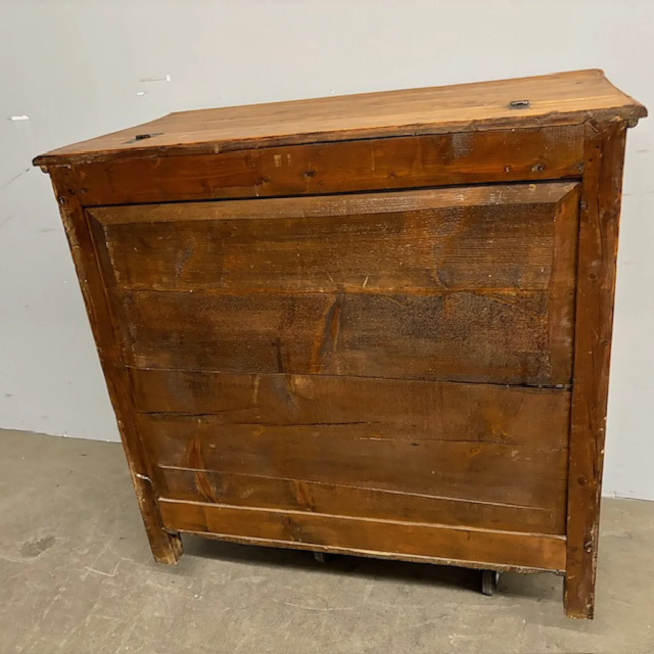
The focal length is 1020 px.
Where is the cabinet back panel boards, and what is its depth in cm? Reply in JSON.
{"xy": [364, 318], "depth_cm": 208.0}
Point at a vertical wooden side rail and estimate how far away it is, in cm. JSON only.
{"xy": [592, 355], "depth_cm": 199.5}
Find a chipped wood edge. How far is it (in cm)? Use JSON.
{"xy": [343, 136], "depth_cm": 194.4}
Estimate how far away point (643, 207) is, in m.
2.429
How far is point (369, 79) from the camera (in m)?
2.512
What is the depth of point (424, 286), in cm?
202.6
